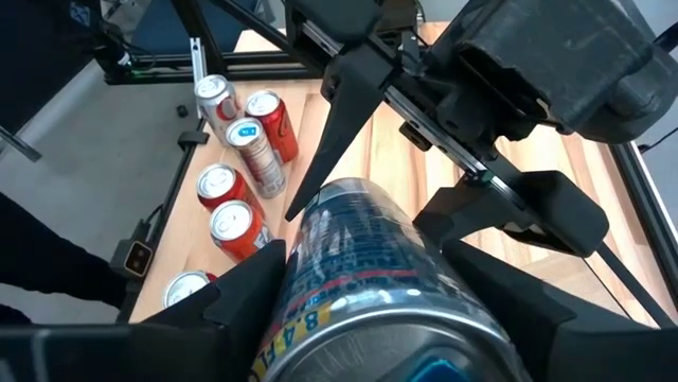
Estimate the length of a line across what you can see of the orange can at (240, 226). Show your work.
Physical size ≈ 6.1 cm
Endpoints: (216, 243), (259, 213)
Apparent size = √((259 − 216)² + (243 − 213)²) = 52 px
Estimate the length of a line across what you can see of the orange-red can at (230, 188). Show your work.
Physical size ≈ 7.2 cm
Endpoints: (196, 186), (251, 190)
Apparent size = √((251 − 196)² + (190 − 186)²) = 55 px
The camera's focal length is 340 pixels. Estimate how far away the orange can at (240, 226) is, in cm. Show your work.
Distance from the camera = focal length × physical size / apparent size = 340 × 6.1 / 52 = 39.9 cm
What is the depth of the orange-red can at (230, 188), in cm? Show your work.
Distance from the camera = focal length × physical size / apparent size = 340 × 7.2 / 55 = 44.5 cm
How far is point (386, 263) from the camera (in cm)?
7.0
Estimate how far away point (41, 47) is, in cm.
197.1
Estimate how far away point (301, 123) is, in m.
0.659
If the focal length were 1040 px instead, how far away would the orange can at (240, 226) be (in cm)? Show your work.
Distance from the camera = focal length × physical size / apparent size = 1040 × 6.1 / 52 = 122.0 cm
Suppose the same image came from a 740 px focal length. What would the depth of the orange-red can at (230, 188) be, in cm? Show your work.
Distance from the camera = focal length × physical size / apparent size = 740 × 7.2 / 55 = 96.9 cm
